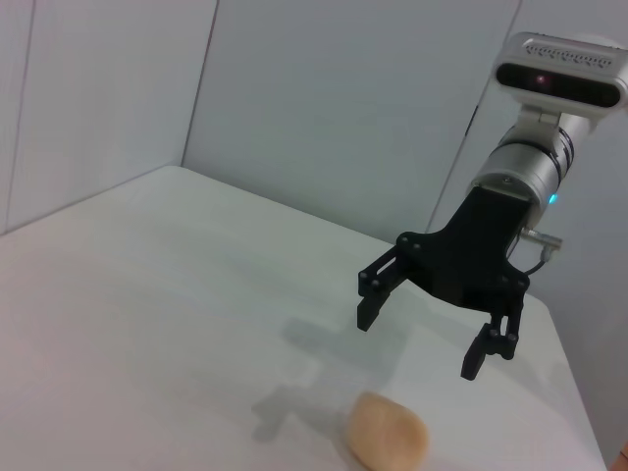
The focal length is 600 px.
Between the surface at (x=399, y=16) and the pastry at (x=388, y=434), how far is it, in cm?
About 60.1 centimeters.

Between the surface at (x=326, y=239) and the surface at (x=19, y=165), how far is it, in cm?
About 40.3 centimeters.

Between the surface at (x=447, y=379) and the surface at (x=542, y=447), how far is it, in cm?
About 10.1 centimeters.

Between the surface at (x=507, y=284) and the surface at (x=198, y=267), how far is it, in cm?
About 34.4 centimeters.

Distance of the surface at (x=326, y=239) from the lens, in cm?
About 83.4 centimeters.

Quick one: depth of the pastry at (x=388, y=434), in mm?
About 453 millimeters.

